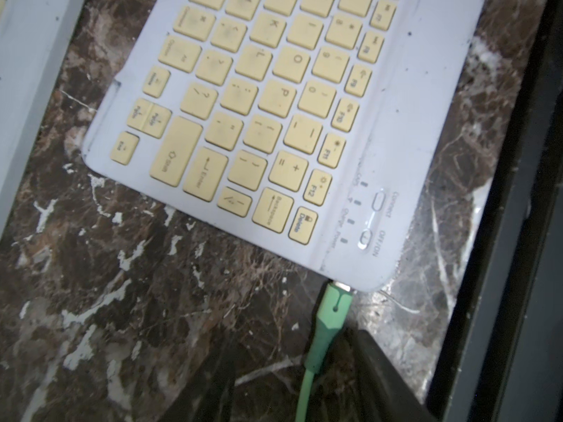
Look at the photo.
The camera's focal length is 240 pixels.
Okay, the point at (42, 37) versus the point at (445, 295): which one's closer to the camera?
the point at (445, 295)

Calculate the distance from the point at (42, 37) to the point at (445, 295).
approximately 222 mm

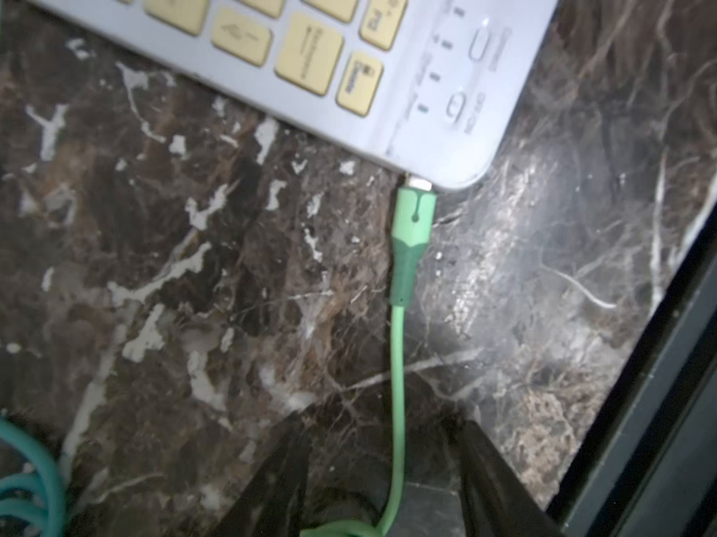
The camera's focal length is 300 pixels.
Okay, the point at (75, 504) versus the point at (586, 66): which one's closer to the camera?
the point at (586, 66)

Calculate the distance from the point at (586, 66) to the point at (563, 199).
approximately 35 mm

